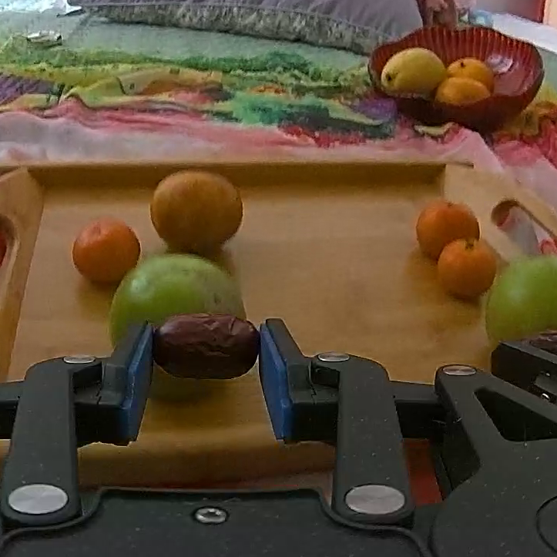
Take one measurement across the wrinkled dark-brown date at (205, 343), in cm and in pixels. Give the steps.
True size ≈ 1.7 cm
Opposite edges: (204, 379), (206, 314)
Size in pixels = √((206 − 204)² + (379 − 314)²) = 65 px
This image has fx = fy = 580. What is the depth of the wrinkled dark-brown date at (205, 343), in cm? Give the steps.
Depth = focal length × true size ÷ size in pixels = 580 × 1.7 ÷ 65 = 15.2 cm
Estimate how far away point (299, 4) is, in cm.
94.8
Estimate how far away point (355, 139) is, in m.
0.532
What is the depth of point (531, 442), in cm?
6.6
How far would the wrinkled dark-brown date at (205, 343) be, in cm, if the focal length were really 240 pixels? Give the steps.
Depth = focal length × true size ÷ size in pixels = 240 × 1.7 ÷ 65 = 6.3 cm
